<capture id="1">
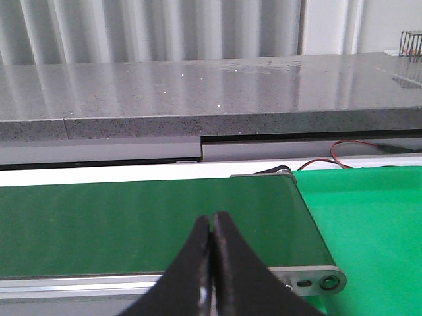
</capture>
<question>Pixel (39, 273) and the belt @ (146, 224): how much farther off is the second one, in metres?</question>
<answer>0.054 m.</answer>
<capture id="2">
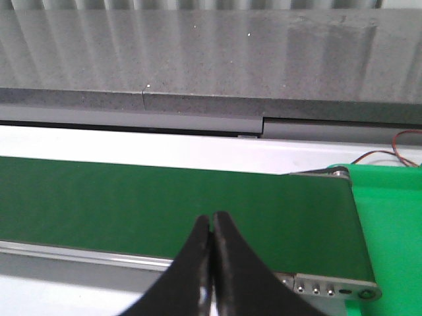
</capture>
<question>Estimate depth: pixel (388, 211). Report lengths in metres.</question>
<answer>0.473 m.</answer>
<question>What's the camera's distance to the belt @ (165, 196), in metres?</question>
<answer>0.420 m.</answer>
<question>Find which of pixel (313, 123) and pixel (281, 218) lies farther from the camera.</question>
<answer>Pixel (313, 123).</answer>
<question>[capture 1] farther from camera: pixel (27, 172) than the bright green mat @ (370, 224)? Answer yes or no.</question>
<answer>Yes.</answer>
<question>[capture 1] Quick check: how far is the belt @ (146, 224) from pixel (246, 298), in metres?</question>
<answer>0.271 m.</answer>
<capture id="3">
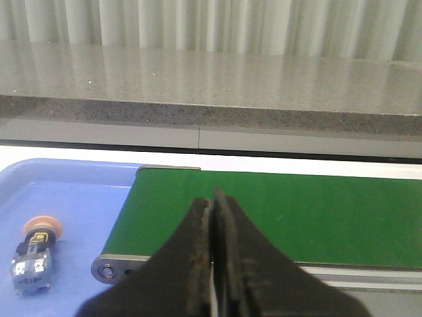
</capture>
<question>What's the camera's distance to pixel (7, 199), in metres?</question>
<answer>0.433 m.</answer>
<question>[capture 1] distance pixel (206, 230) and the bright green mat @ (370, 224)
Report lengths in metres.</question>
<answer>0.385 m.</answer>
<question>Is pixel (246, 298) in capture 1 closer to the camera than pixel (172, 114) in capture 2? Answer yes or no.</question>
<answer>Yes.</answer>
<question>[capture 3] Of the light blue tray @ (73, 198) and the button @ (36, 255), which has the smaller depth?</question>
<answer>The button.</answer>
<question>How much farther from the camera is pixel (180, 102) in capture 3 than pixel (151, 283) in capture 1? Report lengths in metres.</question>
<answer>0.300 m.</answer>
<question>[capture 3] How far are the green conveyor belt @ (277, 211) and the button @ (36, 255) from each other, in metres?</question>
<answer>0.237 m.</answer>
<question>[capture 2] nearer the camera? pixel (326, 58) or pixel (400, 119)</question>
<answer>Pixel (400, 119).</answer>
